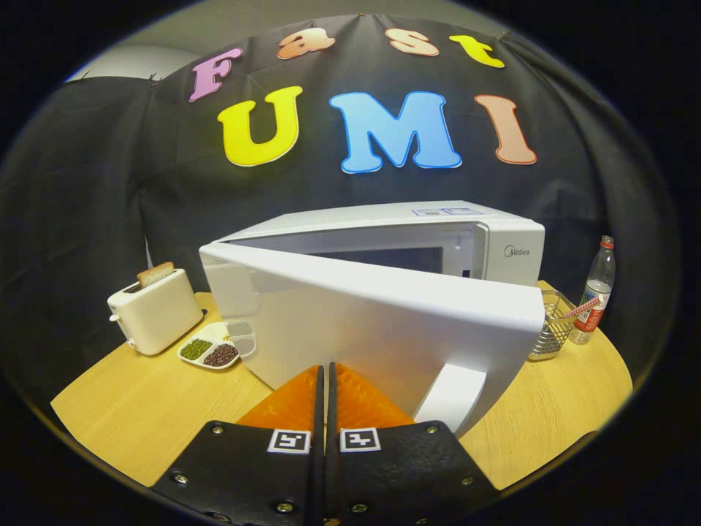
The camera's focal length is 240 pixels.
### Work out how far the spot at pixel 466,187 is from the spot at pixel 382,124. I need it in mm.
Around 311 mm.

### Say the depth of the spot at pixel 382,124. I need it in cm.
Around 57 cm.

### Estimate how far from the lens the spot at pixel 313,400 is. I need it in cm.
Around 10 cm.

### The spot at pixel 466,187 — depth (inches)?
Around 23 in.

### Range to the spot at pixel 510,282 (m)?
Around 0.20 m.

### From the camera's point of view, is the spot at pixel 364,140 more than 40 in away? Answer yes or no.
No.

